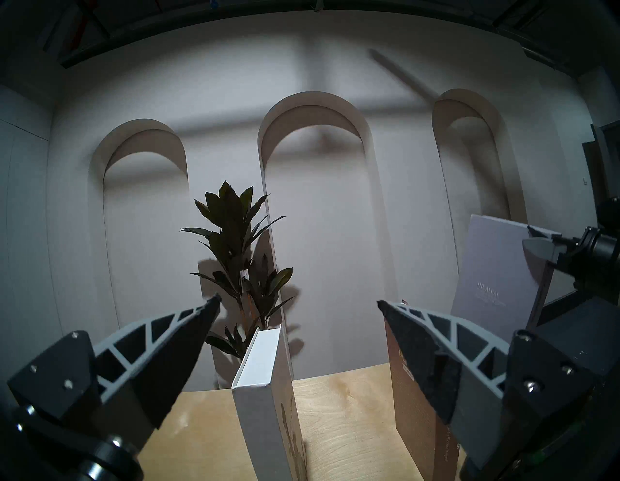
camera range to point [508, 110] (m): 1.69
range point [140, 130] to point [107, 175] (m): 0.44
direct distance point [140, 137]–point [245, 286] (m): 1.45
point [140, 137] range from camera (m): 1.66
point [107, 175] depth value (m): 1.64
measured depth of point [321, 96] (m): 1.65
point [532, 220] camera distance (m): 1.66
